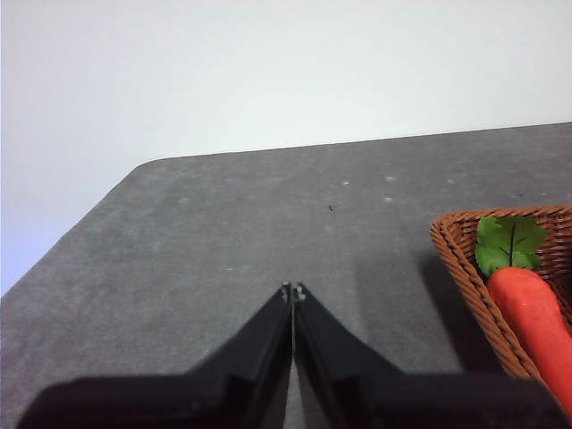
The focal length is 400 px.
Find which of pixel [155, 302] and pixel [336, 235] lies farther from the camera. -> Pixel [336, 235]
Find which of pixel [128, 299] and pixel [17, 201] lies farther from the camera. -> Pixel [17, 201]
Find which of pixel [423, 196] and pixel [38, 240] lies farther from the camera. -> Pixel [38, 240]
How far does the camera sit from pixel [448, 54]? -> About 691 mm
